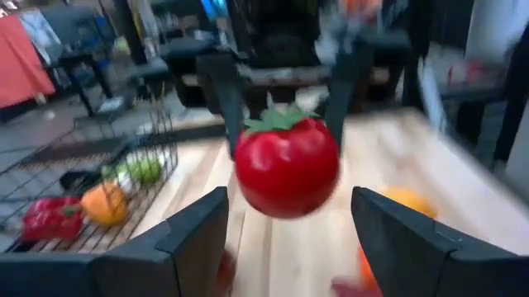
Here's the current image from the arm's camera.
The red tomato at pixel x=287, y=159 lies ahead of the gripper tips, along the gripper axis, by 36 mm.
